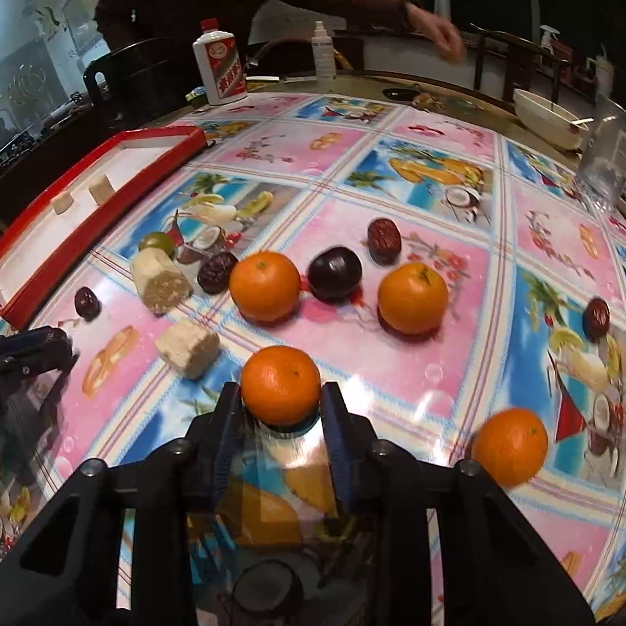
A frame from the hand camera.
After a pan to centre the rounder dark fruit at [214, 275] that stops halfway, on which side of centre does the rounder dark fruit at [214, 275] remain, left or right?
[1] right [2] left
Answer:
[2] left
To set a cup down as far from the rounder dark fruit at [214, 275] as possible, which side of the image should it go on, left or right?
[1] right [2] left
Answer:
[1] right
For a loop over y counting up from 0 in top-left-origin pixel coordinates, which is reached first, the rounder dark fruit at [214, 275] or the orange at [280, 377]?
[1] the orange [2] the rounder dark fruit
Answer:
[2] the rounder dark fruit
